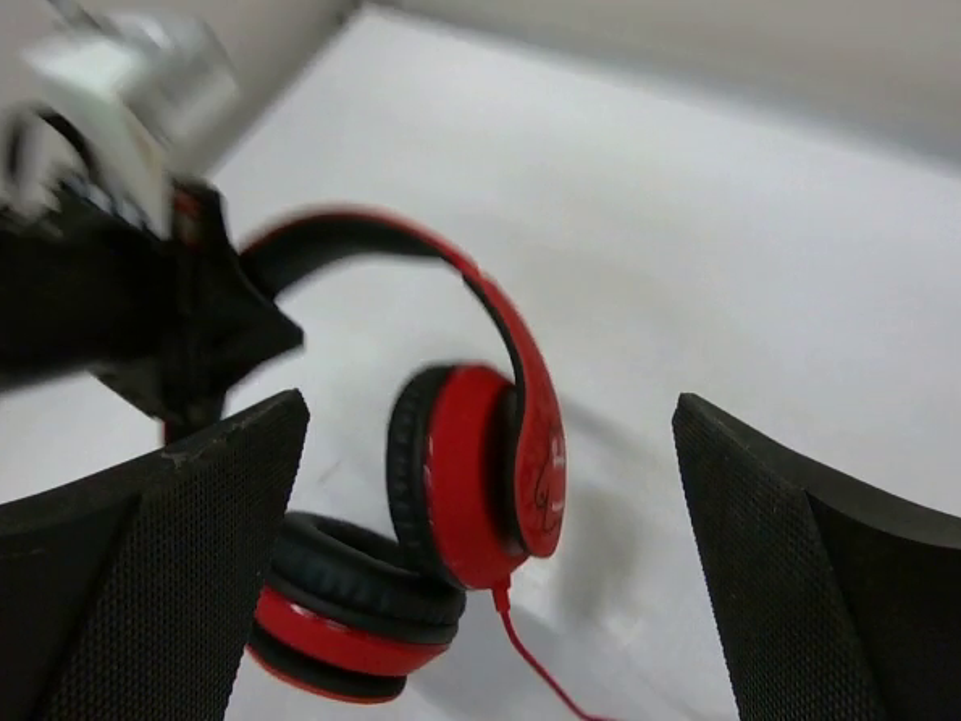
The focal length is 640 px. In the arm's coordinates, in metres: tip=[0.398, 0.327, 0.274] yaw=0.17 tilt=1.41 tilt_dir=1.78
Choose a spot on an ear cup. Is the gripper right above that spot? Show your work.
Ear cup: pixel (449, 438)
Spot straight below the gripper: (612, 581)
Gap right in the image ~ -0.037 m
Gap up in the image ~ 0.025 m
Image right, in the arm's axes = (cos(yaw), sin(yaw)) = (cos(0.17), sin(0.17)) = (0.986, 0.169)
Image up, in the arm's axes = (-sin(yaw), cos(yaw)) = (-0.169, 0.986)
Move = gap right * image right + gap up * image up = -0.037 * (0.986, 0.169) + 0.025 * (-0.169, 0.986) = (-0.041, 0.018) m
New position = tip + move = (0.398, 0.327) + (-0.041, 0.018) = (0.357, 0.345) m
Distance to move = sqrt((-0.041)**2 + 0.018**2) = 0.045 m
Lined up (within 0.02 m)? 0.045 >= 0.02, so no
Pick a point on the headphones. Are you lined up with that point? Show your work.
Headphones: pixel (359, 607)
Spot straight below the gripper: (612, 581)
Gap right in the image ~ -0.079 m
Gap up in the image ~ -0.029 m
Image right, in the arm's axes = (cos(yaw), sin(yaw)) = (cos(0.17), sin(0.17)) = (0.986, 0.169)
Image up, in the arm's axes = (-sin(yaw), cos(yaw)) = (-0.169, 0.986)
Move = gap right * image right + gap up * image up = -0.079 * (0.986, 0.169) + (-0.029) * (-0.169, 0.986) = (-0.073, -0.042) m
New position = tip + move = (0.398, 0.327) + (-0.073, -0.042) = (0.325, 0.285) m
Distance to move = sqrt((-0.073)**2 + (-0.042)**2) = 0.084 m
Lined up (within 0.02 m)? 0.084 >= 0.02, so no
